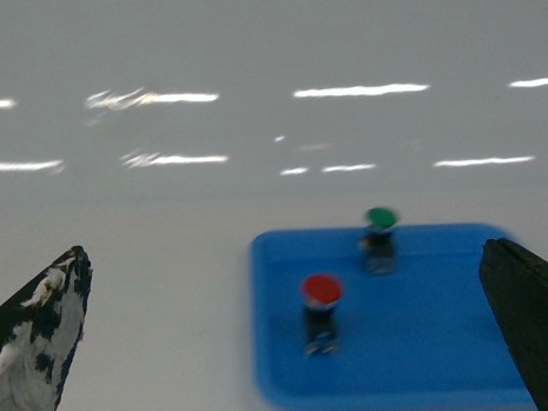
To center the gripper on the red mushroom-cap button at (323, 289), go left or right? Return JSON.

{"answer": "right"}

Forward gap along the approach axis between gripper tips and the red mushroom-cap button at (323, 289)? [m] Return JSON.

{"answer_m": 0.230}

